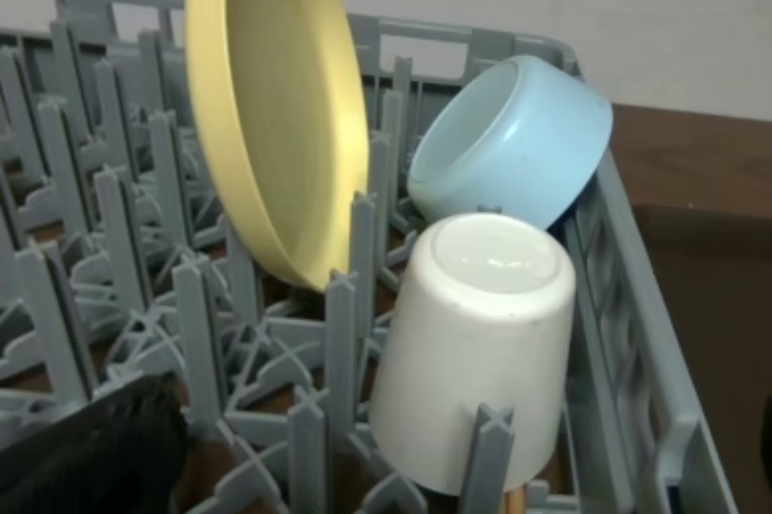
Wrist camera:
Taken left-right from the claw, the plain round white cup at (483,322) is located 0.005 m to the right.
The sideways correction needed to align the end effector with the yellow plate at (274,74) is 0.097 m to the left.
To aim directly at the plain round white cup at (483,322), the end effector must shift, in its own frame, down.
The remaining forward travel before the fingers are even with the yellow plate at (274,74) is 0.246 m.
